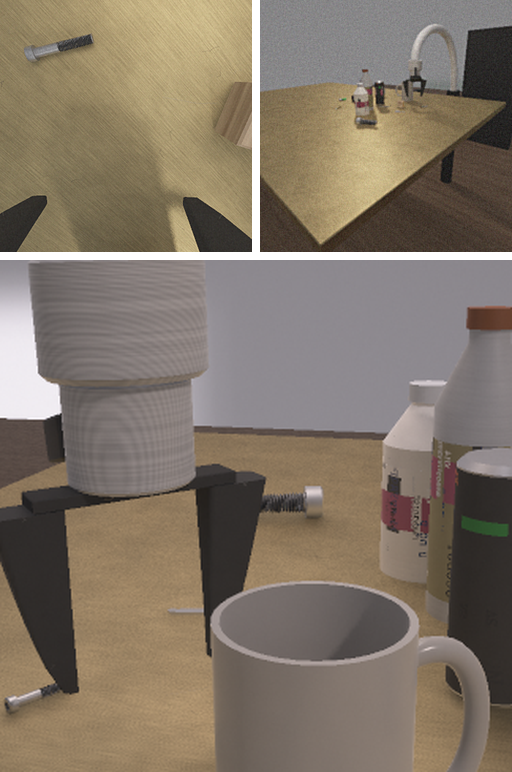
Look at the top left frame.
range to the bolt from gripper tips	9.1 centimeters
